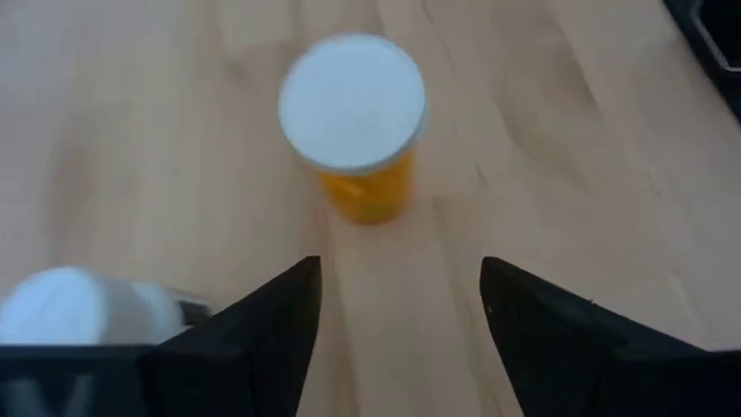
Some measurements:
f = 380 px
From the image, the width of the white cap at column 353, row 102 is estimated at 5cm.
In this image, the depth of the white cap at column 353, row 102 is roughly 11cm.
